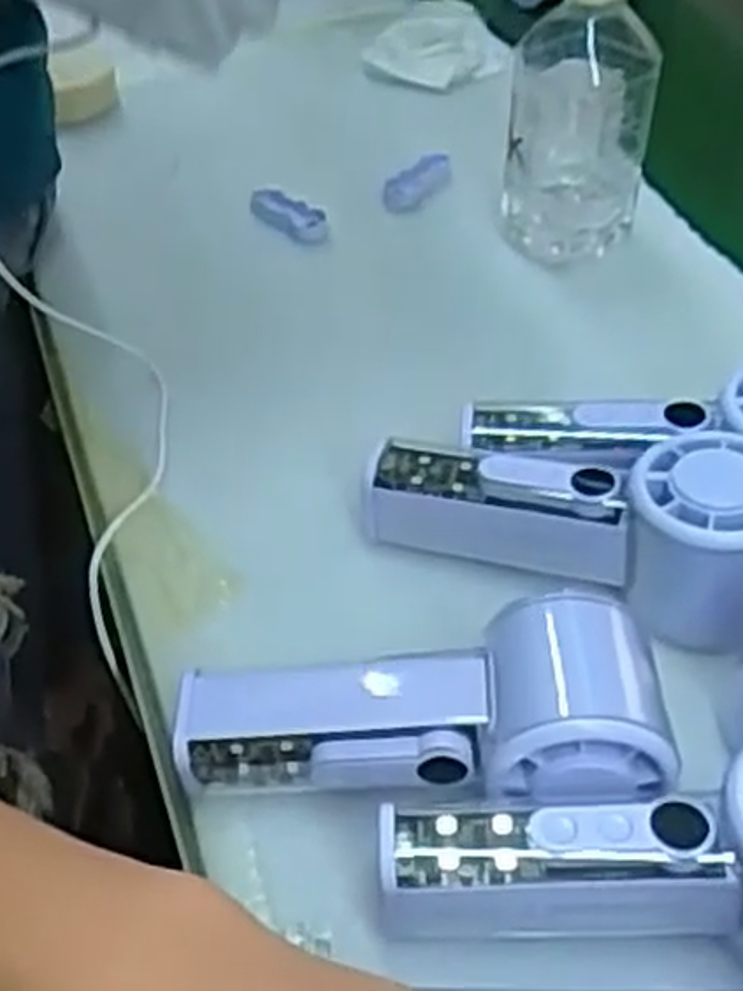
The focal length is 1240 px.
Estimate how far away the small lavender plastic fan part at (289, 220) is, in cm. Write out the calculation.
Opposite edges: (250, 197), (328, 235)
Physical size ≈ 4.6 cm
Apparent size = √((328 − 250)² + (235 − 197)²) = 87 px
Depth = focal length × physical size / apparent size = 1240 × 4.6 / 87 = 65.6 cm
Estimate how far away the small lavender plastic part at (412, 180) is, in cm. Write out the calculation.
Opposite edges: (383, 205), (450, 162)
Physical size ≈ 4.4 cm
Apparent size = √((450 − 383)² + (205 − 162)²) = 80 px
Depth = focal length × physical size / apparent size = 1240 × 4.4 / 80 = 68.2 cm
